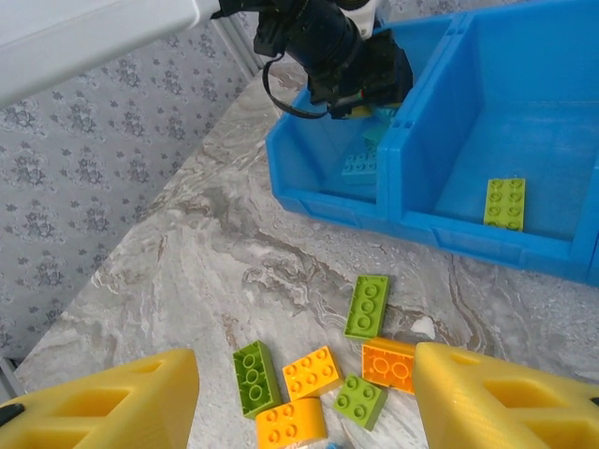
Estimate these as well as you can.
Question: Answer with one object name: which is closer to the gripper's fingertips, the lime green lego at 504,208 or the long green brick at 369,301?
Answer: long green brick

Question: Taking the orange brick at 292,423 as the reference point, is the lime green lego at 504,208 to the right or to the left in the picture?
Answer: right

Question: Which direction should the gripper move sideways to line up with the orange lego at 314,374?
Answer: right

